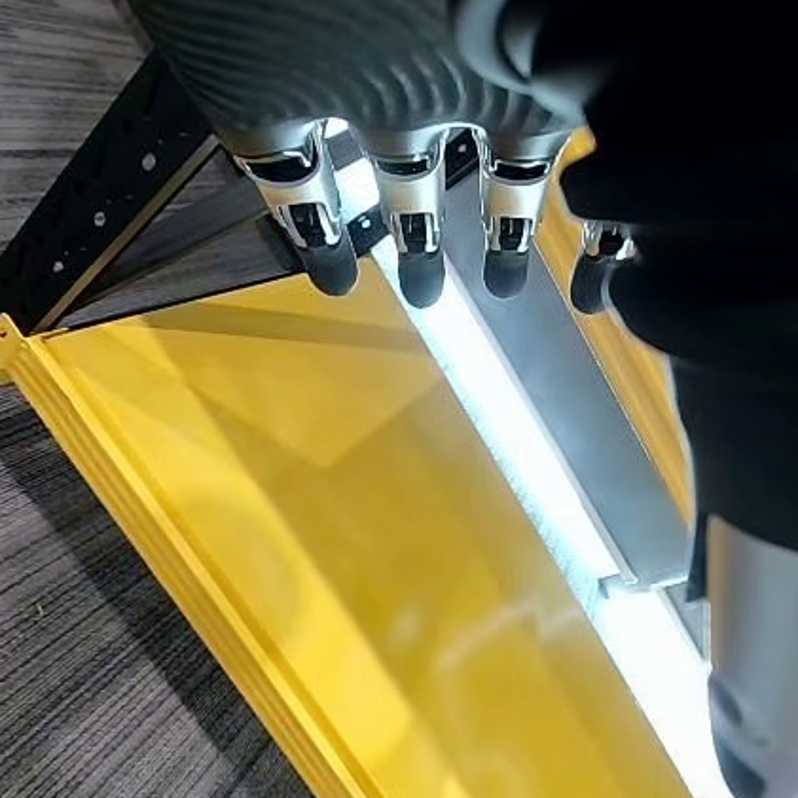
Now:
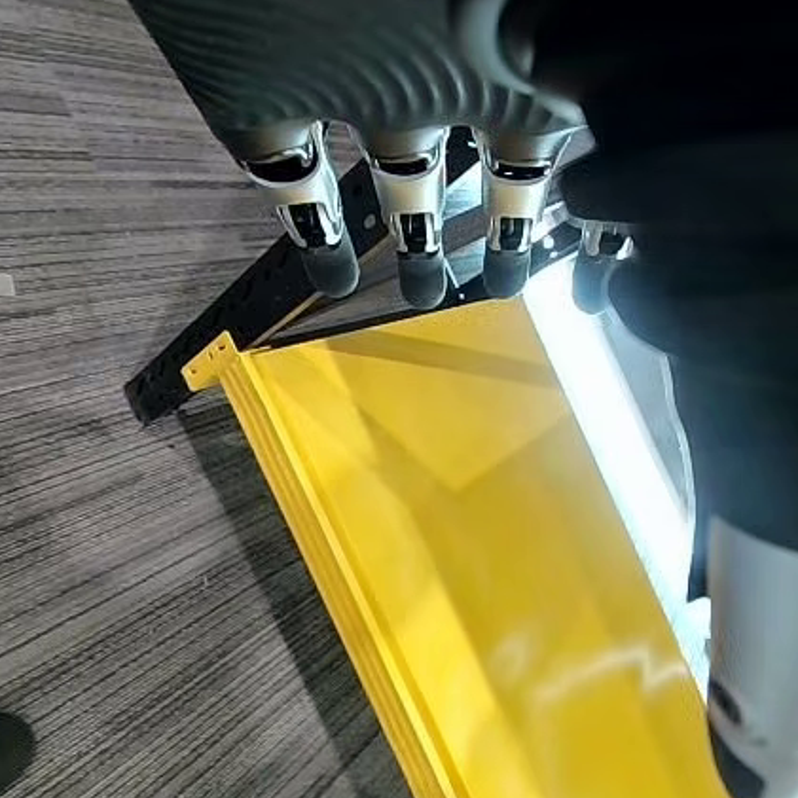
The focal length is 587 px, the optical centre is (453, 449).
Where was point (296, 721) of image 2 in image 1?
[177, 742]
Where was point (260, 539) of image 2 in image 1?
[103, 553]
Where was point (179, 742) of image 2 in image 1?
[33, 792]
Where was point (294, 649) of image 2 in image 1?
[164, 666]
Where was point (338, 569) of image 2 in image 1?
[187, 571]
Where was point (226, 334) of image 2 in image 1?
[5, 317]
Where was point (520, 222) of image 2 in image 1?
on the gripper
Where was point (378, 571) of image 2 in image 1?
[236, 566]
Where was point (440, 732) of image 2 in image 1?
[329, 723]
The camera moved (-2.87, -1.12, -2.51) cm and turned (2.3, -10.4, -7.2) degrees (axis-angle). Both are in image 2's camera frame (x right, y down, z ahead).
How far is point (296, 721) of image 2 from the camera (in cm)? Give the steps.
In image 1: (177, 742)
Lens distortion: small
Corrected for the turn = (177, 742) rotated by (-2.3, 10.4, 7.2) degrees = (261, 721)
Shift in x = 261 − 296 = -35 px
Pixels from centre = 261 − 453 = -192 px
Depth = (focal length × move right − pixels from centre × move ahead) ÷ shift = (587 × (-2.87) − (-192) × (-2.51)) ÷ (-35) = (-1684.69 − 481.92) ÷ (-35) = -2166.61 ÷ (-35) = 61.9 cm
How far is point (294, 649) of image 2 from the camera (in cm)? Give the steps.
In image 1: (164, 666)
Lens distortion: small
Corrected for the turn = (164, 666) rotated by (-2.3, 10.4, 7.2) degrees = (259, 647)
Shift in x = 259 − 294 = -35 px
Pixels from centre = 259 − 453 = -194 px
Depth = (focal length × move right − pixels from centre × move ahead) ÷ shift = (587 × (-2.87) − (-194) × (-2.51)) ÷ (-35) = (-1684.69 − 486.94) ÷ (-35) = -2171.63 ÷ (-35) = 62.0 cm
